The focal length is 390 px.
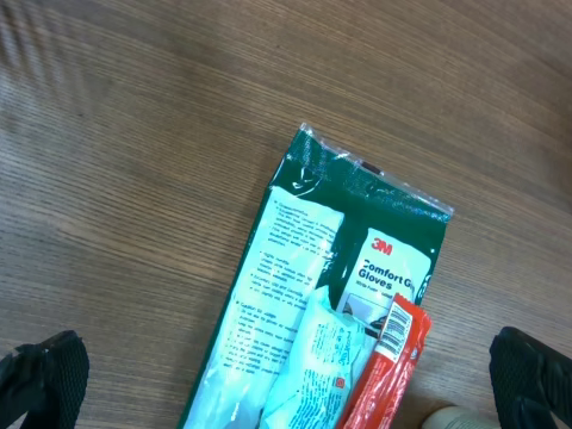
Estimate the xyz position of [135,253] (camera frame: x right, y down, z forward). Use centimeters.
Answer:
(-9.0, 2.3, 23.2)

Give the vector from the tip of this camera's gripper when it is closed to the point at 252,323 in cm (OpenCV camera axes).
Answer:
(-2.0, 3.1, 13.7)

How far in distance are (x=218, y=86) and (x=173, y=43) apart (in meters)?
0.040

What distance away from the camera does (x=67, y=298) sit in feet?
0.713

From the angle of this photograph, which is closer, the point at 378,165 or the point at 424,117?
the point at 378,165

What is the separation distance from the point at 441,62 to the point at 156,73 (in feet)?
0.766

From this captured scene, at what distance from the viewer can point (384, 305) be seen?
262 mm

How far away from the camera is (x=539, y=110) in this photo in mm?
358

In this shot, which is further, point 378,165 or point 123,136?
point 378,165

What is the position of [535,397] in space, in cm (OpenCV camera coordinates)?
(4.9, 3.6, 7.5)

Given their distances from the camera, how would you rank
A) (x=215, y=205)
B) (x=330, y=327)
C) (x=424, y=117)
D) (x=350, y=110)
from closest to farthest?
(x=330, y=327), (x=215, y=205), (x=350, y=110), (x=424, y=117)

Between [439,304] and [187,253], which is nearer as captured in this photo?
[187,253]

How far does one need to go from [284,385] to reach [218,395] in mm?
38

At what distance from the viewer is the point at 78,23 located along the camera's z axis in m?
0.239

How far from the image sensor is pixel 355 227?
0.262m

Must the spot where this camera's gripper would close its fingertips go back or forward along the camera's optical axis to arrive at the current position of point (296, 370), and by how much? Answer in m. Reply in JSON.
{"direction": "forward", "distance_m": 0.122}

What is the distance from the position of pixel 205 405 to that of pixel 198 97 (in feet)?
0.625

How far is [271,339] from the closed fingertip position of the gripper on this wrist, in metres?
0.144

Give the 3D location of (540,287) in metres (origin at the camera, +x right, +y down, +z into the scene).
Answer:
(0.220, 0.064, 0.329)

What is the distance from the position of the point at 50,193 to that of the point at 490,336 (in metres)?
0.329

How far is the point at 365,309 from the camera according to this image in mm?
256

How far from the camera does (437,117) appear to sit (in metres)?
0.319

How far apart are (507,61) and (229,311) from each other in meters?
0.334

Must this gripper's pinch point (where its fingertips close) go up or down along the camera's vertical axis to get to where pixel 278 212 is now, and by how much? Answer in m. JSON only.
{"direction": "up", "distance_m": 0.035}

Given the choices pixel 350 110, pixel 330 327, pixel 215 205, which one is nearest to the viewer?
pixel 330 327

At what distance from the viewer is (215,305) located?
0.794 feet

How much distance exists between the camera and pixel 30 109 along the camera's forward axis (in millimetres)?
224
